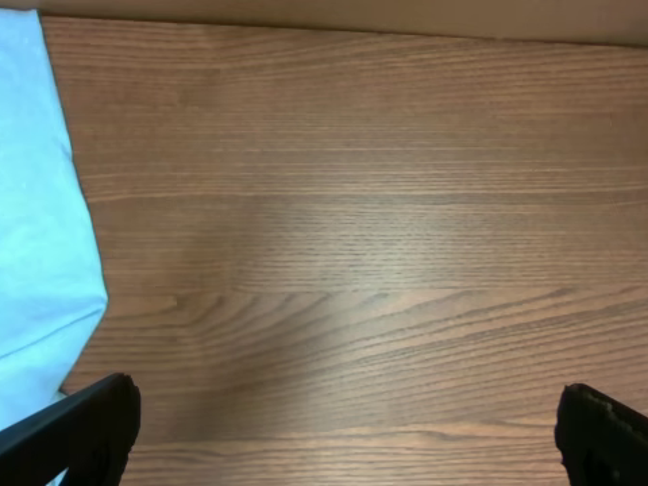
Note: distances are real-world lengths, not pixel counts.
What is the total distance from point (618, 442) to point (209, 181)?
377 mm

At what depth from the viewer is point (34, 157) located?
39.2 centimetres

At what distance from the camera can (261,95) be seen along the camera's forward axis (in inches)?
16.39

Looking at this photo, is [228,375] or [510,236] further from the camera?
[510,236]

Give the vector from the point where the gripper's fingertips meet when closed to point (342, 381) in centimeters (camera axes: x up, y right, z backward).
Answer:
(-8.9, 1.1, -29.4)

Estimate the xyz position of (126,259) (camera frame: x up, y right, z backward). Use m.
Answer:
(-0.015, -0.171, -0.391)

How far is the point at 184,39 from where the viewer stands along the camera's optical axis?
41.8 cm

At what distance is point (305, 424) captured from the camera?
1.254 feet

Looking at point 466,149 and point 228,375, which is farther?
point 466,149

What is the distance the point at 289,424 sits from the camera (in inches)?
15.02

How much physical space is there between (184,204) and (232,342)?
0.129m

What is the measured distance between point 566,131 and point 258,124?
12.15 inches

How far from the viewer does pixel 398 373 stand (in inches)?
15.44

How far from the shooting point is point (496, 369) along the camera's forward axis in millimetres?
398

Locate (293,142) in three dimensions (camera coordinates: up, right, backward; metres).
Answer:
(0.094, -0.028, -0.413)

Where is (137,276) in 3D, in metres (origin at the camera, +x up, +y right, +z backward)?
(-0.029, -0.161, -0.389)

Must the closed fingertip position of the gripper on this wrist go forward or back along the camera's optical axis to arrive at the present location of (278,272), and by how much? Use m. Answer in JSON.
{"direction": "forward", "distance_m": 0.302}

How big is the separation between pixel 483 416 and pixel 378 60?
35.3 centimetres

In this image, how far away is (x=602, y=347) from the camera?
0.407m

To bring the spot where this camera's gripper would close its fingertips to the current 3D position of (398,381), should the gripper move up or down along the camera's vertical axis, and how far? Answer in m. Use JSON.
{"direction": "down", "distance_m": 0.091}

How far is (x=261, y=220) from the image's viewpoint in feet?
1.319

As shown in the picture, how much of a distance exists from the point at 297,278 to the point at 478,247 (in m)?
0.174

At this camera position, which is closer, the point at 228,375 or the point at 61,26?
the point at 228,375

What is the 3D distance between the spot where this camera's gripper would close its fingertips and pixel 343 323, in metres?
0.303

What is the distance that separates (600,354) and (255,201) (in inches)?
14.15
